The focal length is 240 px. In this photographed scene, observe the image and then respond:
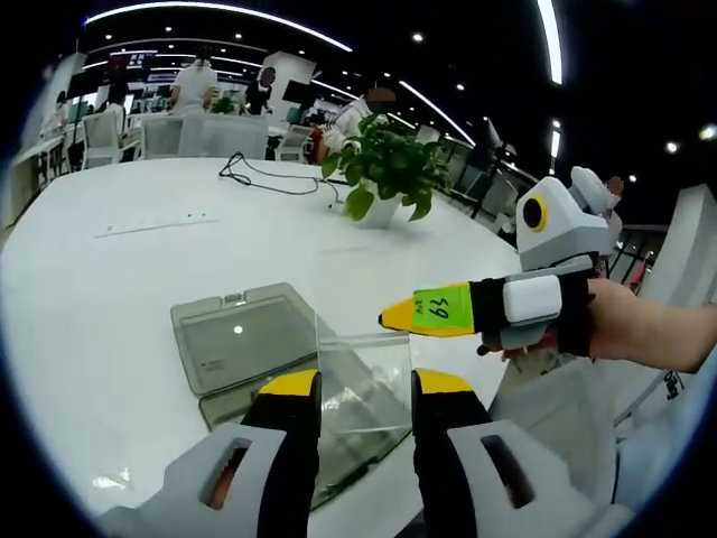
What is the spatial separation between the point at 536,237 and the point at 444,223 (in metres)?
0.993

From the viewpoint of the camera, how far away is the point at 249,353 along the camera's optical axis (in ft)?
0.665

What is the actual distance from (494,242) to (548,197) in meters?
1.309

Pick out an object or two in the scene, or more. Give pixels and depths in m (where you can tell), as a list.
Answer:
- lid (240, 336): 0.215 m
- divider (361, 368)
- green tag (439, 308): 0.110 m

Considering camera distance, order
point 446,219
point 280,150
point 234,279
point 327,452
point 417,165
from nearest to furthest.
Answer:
1. point 327,452
2. point 234,279
3. point 417,165
4. point 446,219
5. point 280,150

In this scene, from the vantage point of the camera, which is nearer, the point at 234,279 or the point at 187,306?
the point at 187,306

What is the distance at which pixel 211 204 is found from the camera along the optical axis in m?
0.458

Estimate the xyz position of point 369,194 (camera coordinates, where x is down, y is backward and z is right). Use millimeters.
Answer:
(-184, -578, 12)

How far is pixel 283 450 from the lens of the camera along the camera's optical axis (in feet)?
0.165

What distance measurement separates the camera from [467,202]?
1.816 m

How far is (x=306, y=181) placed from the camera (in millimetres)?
853

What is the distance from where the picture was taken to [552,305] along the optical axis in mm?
88

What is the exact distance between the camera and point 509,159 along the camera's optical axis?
4.304m

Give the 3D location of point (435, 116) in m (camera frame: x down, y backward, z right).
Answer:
(-3.480, -4.460, 1.627)

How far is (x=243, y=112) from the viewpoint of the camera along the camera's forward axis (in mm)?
2626

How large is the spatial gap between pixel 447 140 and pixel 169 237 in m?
5.716

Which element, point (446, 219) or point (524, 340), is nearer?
point (524, 340)

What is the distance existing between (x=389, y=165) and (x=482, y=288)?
1.723 ft
